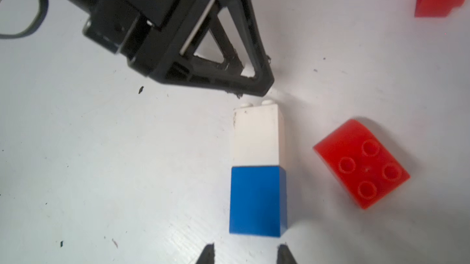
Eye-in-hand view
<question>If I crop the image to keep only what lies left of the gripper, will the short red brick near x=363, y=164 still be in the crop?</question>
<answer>No.</answer>
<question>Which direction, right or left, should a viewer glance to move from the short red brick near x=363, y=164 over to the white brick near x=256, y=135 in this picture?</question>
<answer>Left.</answer>
